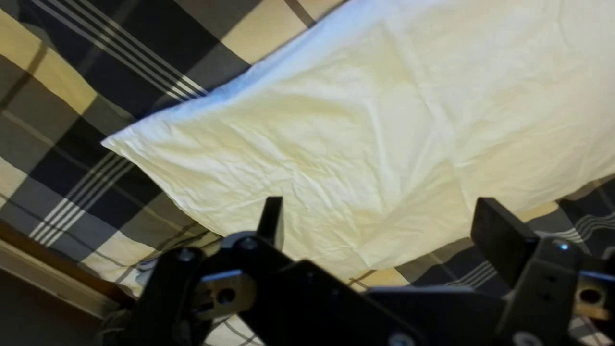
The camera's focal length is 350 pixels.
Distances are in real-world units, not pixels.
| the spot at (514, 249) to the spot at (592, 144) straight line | 481 millimetres |
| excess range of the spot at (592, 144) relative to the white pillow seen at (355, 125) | 85 millimetres |
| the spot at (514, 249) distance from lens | 128 millimetres |
